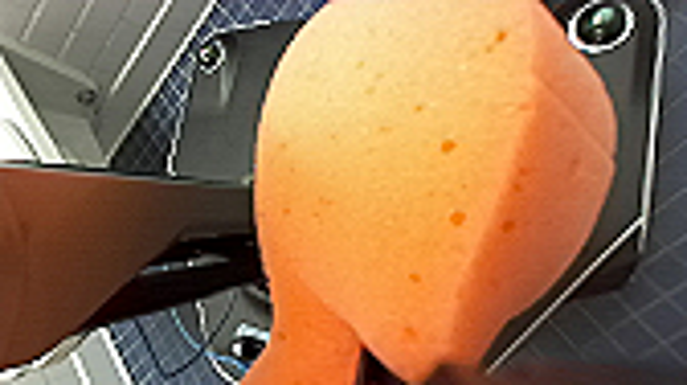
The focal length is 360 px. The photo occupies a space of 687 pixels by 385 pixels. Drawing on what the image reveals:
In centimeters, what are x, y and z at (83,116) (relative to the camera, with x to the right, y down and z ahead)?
(-73.3, -23.2, 104.1)

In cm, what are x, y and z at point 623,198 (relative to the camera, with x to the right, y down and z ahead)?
(30.6, 0.3, 37.4)

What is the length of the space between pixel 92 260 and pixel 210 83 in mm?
537

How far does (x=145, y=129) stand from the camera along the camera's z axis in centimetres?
108.0

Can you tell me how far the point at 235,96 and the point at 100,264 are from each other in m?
0.49

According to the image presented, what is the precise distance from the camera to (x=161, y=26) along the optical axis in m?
1.01

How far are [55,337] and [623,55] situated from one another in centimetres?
54.1

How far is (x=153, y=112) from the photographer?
1.07 meters

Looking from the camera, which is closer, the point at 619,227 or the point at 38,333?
the point at 38,333

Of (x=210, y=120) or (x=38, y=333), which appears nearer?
(x=38, y=333)

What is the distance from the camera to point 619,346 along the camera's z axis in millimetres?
556

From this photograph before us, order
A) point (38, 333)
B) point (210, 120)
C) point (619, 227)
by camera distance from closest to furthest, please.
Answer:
point (38, 333) → point (619, 227) → point (210, 120)

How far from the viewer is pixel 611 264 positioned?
0.37 meters

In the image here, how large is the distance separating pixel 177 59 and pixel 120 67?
176 mm

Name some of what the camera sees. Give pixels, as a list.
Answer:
- orange-red sponge (431, 186)

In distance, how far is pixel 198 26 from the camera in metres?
1.01

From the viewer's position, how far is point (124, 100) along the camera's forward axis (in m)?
1.07

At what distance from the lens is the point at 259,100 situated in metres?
0.58
